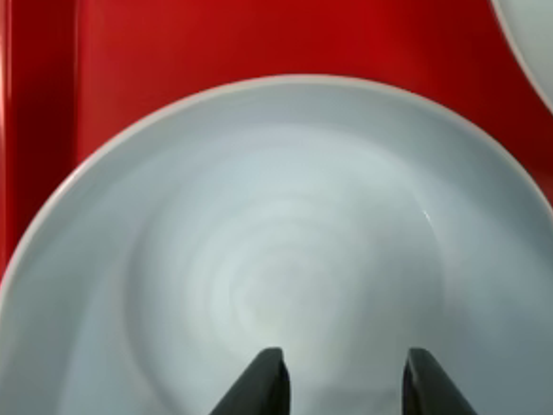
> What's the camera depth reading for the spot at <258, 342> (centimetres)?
17.0
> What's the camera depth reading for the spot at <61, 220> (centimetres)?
11.8
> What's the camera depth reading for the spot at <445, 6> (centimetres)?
15.8
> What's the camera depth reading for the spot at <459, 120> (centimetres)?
11.9
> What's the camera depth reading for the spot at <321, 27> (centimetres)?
15.7
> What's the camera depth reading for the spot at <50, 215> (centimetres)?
11.3
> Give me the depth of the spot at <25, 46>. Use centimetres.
14.3
